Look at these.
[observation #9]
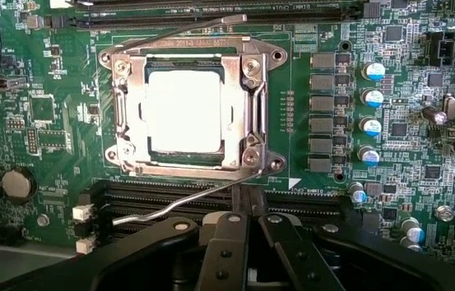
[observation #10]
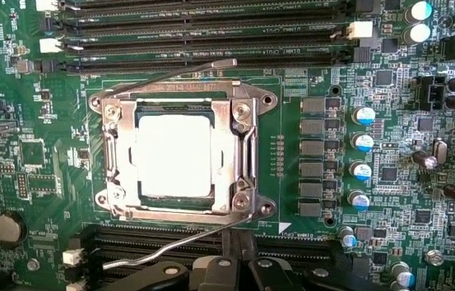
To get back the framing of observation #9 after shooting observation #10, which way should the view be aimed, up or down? Down
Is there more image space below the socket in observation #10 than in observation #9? No
